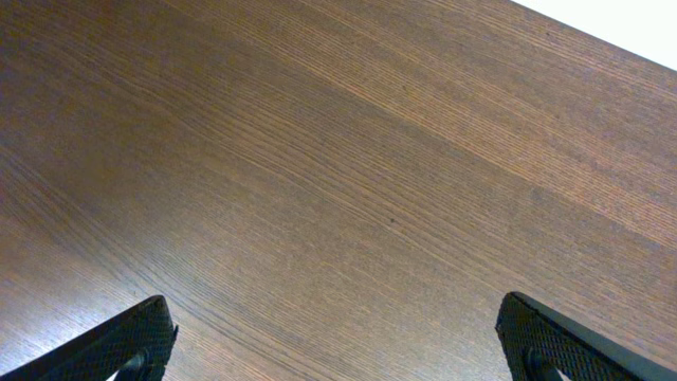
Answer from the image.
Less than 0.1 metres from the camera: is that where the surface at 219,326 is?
nope
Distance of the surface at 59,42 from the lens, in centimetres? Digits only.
37.4
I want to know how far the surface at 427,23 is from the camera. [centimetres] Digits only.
33.8
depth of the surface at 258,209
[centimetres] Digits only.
34.4
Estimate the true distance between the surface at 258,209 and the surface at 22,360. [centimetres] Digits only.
29.8
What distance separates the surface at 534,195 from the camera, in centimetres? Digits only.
32.0
